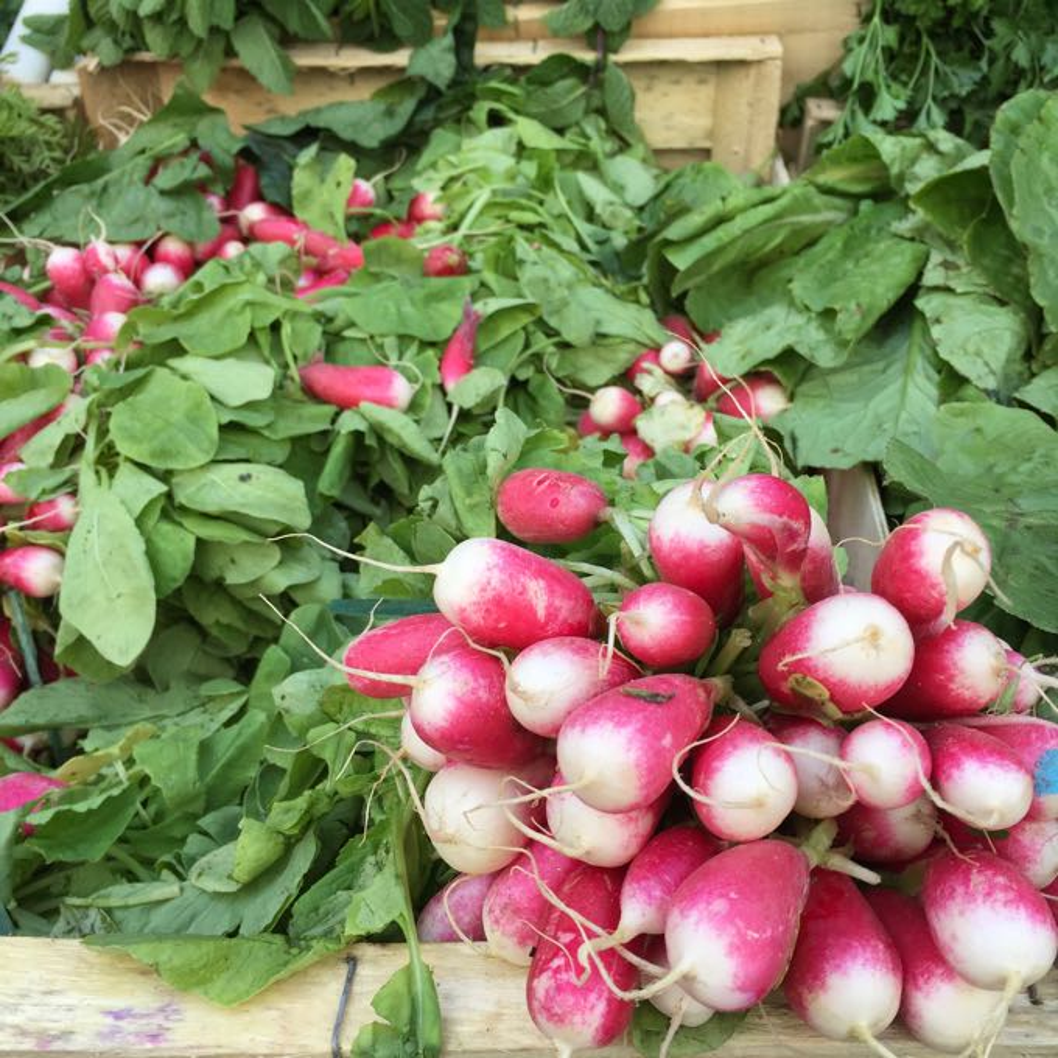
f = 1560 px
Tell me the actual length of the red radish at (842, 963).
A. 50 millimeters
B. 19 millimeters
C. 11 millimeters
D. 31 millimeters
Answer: A
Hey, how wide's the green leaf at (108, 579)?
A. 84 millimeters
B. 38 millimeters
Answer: B
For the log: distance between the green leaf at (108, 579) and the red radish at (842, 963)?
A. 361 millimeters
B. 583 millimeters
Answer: A
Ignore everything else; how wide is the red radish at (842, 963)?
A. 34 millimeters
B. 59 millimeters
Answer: A
